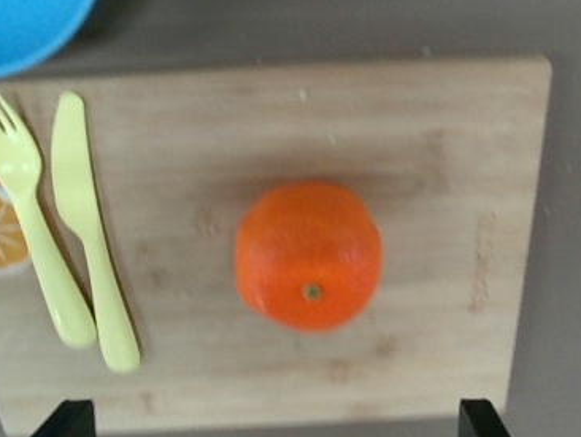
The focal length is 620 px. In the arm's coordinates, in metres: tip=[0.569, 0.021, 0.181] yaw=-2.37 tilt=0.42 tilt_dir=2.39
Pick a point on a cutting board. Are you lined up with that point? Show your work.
Cutting board: at (438, 126)
Spot straight below the gripper: (287, 139)
Gap right in the image ≈ 0.077 m
Gap up in the image ≈ 0.005 m
Image right, in the arm's axes = (cos(yaw), sin(yaw)) = (cos(-2.37), sin(-2.37)) = (-0.717, -0.697)
Image up, in the arm's axes = (-sin(yaw), cos(yaw)) = (0.697, -0.717)
Move = gap right * image right + gap up * image up = 0.077 * (-0.717, -0.697) + 0.005 * (0.697, -0.717) = (-0.052, -0.057) m
Target = tip + move = (0.569, 0.021) + (-0.052, -0.057) = (0.517, -0.036) m
Distance to move = sqrt((-0.052)^2 + (-0.057)^2) = 0.077 m
Lined up (within 0.02 m)? 0.077 >= 0.02, so no
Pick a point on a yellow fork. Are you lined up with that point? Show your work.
Yellow fork: at (29, 212)
Spot straight below the gripper: (287, 139)
Gap right in the image ≈ -0.136 m
Gap up in the image ≈ -0.034 m
Image right, in the arm's axes = (cos(yaw), sin(yaw)) = (cos(-2.37), sin(-2.37)) = (-0.717, -0.697)
Image up, in the arm's axes = (-sin(yaw), cos(yaw)) = (0.697, -0.717)
Move = gap right * image right + gap up * image up = -0.136 * (-0.717, -0.697) + (-0.034) * (0.697, -0.717) = (0.074, 0.119) m
Target = tip + move = (0.569, 0.021) + (0.074, 0.119) = (0.643, 0.140) m
Distance to move = sqrt(0.074^2 + 0.119^2) = 0.140 m
Lined up (within 0.02 m)? 0.140 >= 0.02, so no
